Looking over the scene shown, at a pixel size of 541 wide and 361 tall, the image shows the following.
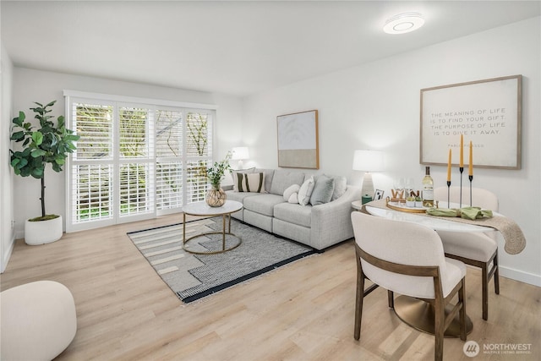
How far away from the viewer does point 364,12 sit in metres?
2.37

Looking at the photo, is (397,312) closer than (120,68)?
Yes

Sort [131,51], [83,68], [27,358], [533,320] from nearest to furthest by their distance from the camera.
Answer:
[27,358] < [533,320] < [131,51] < [83,68]

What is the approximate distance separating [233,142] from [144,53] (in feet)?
9.85

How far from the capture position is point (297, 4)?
89.0 inches

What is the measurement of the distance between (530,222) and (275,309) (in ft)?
8.42

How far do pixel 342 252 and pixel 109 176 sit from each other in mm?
3914

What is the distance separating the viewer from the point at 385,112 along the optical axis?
357cm

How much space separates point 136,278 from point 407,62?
3.97 metres

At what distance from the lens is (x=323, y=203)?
3580mm

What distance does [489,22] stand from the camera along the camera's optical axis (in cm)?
256

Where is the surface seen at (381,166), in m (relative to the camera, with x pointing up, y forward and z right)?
(0.19, 3.44, 1.43)

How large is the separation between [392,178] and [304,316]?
7.57 feet

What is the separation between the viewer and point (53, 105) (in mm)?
4066

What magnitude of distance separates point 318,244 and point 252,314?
1453 millimetres

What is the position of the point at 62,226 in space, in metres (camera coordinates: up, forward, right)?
(-0.73, 4.17, -3.24)

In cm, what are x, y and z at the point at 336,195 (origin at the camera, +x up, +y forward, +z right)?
(-21, 375, 93)

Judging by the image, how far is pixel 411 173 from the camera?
11.0 ft

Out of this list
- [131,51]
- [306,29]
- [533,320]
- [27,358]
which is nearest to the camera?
[27,358]

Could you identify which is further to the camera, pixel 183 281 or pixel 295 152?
pixel 295 152

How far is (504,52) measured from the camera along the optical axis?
2627 mm

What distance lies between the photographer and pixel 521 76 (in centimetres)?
253

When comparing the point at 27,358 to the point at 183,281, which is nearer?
the point at 27,358
